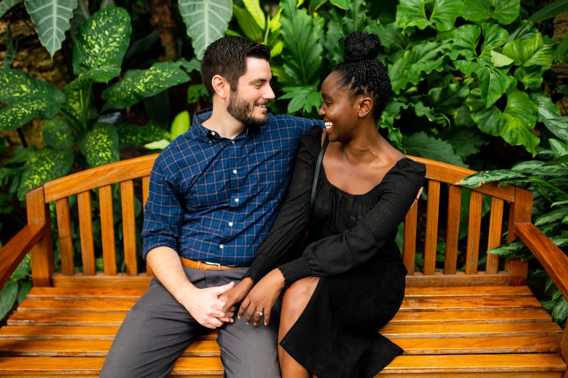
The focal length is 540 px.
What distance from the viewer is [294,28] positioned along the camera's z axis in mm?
2561

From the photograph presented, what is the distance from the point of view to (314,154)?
77.6 inches

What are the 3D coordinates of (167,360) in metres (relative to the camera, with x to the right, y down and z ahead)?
(-0.40, 0.59, 1.86)

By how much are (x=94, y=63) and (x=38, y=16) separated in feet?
1.00

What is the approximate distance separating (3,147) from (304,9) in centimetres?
197

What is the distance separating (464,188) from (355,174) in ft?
3.51

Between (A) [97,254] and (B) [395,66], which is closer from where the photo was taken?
(B) [395,66]

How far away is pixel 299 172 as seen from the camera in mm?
1974

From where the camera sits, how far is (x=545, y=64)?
2.56m

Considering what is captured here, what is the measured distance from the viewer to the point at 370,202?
1869 millimetres

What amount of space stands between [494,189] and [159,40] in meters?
2.56

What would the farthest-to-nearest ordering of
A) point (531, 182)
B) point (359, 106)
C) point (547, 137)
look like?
point (547, 137) → point (531, 182) → point (359, 106)

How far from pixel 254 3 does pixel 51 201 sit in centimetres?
138

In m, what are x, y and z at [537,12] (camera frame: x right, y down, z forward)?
(1.03, -0.72, 2.19)

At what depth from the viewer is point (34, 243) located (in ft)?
7.14

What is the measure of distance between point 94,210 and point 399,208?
2.07m

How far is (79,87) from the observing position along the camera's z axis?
2.54 m

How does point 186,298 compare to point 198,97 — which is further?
point 198,97

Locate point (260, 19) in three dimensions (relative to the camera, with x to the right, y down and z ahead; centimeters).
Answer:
(-12, -88, 278)

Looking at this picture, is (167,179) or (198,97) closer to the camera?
(167,179)

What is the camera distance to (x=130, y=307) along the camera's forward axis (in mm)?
2184

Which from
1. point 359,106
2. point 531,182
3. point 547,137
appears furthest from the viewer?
point 547,137

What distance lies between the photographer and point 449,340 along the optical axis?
6.50 ft
